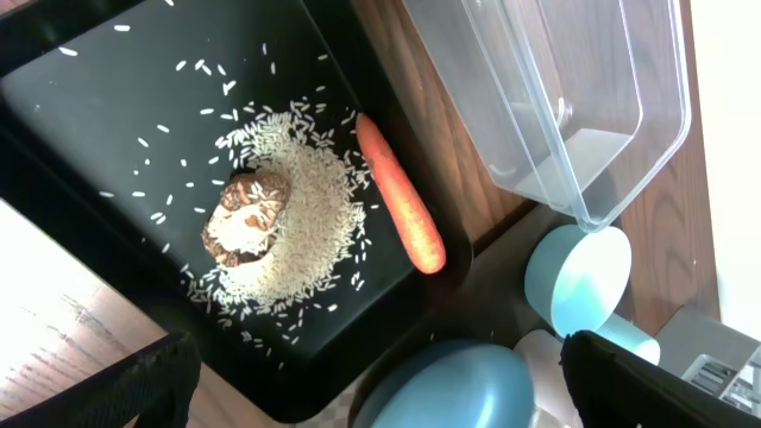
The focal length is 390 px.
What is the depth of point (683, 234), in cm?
54.7
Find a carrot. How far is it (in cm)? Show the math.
Pixel: (413, 221)
Opposite edges: (359, 114), (437, 271)
Size in pixels = √((437 − 359)² + (271 − 114)²) = 175 px
True size ≈ 13.3 cm
Distance from the camera = focal length × true size / size in pixels = 390 × 13.3 / 175 = 29.6 cm
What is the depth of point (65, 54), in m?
0.189
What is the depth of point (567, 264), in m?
0.361
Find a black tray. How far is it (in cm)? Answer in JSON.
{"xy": [88, 101], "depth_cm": 19.8}
